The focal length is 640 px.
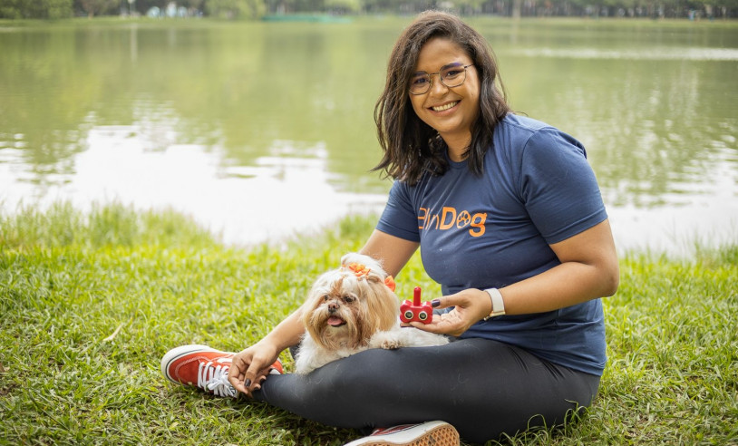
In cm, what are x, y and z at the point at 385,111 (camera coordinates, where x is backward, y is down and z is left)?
(-254, -44, -7)

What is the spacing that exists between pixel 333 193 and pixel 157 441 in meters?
4.88

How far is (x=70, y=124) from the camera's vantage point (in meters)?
8.31

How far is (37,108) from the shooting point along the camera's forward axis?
784 centimetres

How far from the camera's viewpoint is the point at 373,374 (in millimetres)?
2135

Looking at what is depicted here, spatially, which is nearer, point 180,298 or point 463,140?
point 463,140

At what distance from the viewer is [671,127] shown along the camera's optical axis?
329 inches

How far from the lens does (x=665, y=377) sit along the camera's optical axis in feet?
9.02

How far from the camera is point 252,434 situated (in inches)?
95.0

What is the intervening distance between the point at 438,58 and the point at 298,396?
1312mm

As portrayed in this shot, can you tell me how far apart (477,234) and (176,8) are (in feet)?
21.0

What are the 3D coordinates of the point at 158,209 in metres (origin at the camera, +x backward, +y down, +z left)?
(-6.21, -0.13, 2.04)

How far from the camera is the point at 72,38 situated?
748 cm

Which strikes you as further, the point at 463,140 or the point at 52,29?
the point at 52,29

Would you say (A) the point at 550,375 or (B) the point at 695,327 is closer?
(A) the point at 550,375

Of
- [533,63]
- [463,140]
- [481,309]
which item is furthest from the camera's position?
[533,63]

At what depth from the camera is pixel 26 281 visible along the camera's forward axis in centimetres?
354

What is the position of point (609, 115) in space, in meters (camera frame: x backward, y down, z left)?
(-9.50, -1.59, -3.56)

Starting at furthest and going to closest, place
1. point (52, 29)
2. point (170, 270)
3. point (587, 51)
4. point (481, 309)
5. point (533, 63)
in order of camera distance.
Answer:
point (533, 63), point (587, 51), point (52, 29), point (170, 270), point (481, 309)

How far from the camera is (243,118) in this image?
34.6ft

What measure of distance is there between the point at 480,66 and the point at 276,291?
2.06m

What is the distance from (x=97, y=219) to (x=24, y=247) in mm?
856

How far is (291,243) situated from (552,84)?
7.78 metres
